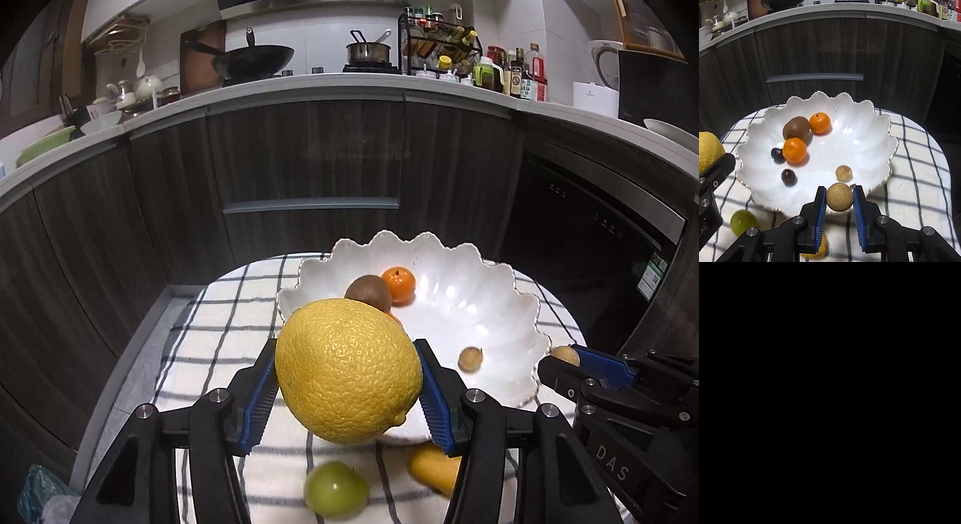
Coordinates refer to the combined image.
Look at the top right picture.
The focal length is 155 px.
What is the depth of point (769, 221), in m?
0.216
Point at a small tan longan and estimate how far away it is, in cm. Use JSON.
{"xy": [840, 197], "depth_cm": 10.7}
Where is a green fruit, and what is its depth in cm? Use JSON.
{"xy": [743, 221], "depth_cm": 17.4}
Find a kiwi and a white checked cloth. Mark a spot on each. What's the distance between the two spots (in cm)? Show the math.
Kiwi: at (796, 128), depth: about 28.8 cm
White checked cloth: at (917, 178), depth: about 26.4 cm
Difference across the image: about 24.9 cm
Depth difference = 28.8 - 26.4 = 2.4 cm
Distance = sqrt(difference across the image^2 + depth difference^2) = sqrt(24.9^2 + 2.4^2) = 25.0 cm
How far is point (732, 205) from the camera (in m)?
0.228
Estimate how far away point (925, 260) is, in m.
0.047
